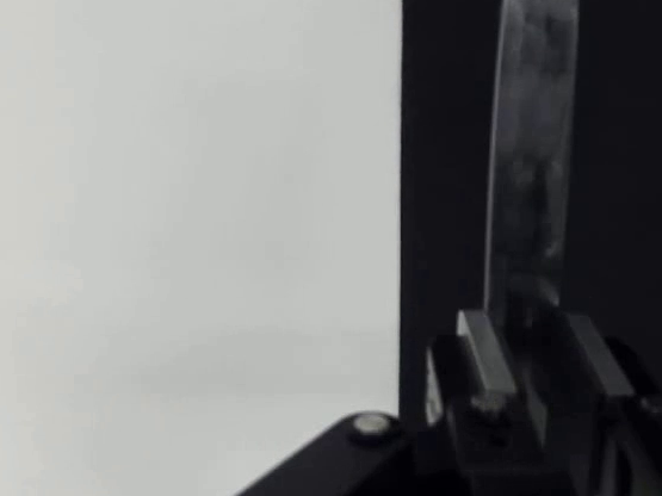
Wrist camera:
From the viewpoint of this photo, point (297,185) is 10.5 inches away.
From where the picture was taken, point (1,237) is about 11.4 inches away.
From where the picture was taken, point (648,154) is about 9.8 inches away.
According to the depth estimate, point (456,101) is 9.8 inches from the camera.
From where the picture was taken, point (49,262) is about 11.6 inches away.
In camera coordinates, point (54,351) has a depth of 12.3 inches.
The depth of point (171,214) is 11.0 inches.
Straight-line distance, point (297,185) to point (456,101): 2.3 inches.
